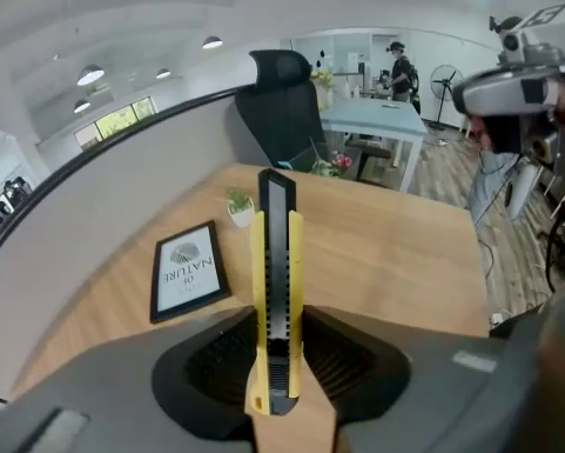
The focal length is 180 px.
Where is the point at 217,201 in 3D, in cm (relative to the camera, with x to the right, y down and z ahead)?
(-18.6, -7.1, 49.1)

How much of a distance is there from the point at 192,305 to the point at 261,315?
0.761ft

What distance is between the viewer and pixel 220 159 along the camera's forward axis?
0.655m

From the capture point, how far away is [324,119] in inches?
38.80

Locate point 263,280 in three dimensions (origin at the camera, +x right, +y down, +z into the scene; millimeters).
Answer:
(-11, 32, 100)

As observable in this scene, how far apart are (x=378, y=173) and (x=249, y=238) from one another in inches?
83.13

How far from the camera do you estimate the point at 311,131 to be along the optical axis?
0.845 meters

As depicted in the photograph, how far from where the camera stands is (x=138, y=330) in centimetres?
24.7

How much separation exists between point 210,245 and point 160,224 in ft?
0.773

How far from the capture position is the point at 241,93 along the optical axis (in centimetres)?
55.0

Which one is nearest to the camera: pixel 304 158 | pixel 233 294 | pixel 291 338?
pixel 291 338

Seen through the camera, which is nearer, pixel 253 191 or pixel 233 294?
pixel 233 294

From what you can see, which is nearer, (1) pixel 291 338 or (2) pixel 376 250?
(1) pixel 291 338

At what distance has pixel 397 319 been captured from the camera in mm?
214

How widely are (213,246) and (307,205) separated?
0.233 meters

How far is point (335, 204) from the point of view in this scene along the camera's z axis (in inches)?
16.01

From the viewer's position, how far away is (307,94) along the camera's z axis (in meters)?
0.782

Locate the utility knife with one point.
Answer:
[277, 279]
